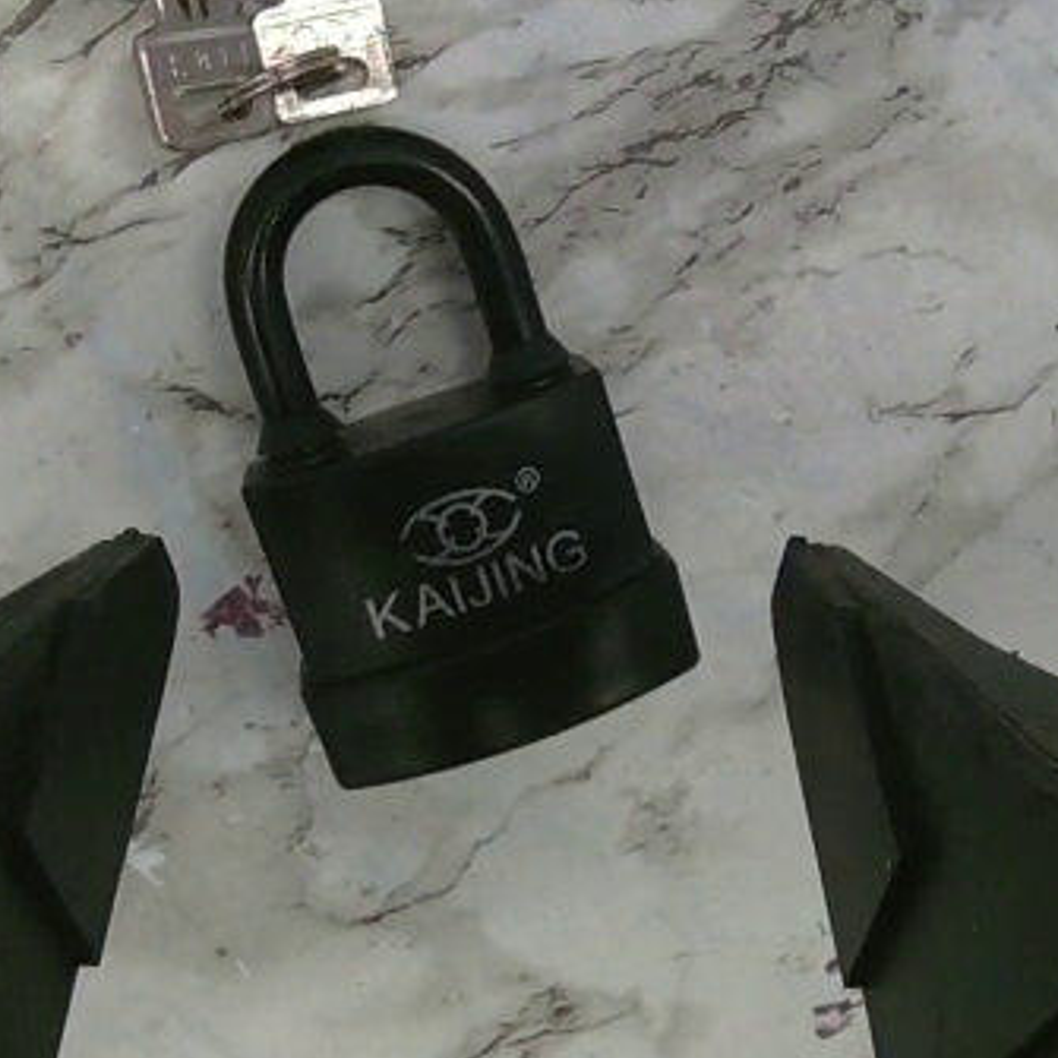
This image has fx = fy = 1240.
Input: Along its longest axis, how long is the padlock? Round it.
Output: 3 in
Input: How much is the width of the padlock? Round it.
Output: 2 in
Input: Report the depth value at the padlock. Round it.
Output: 7 in
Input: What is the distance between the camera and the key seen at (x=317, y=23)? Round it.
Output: 7 in
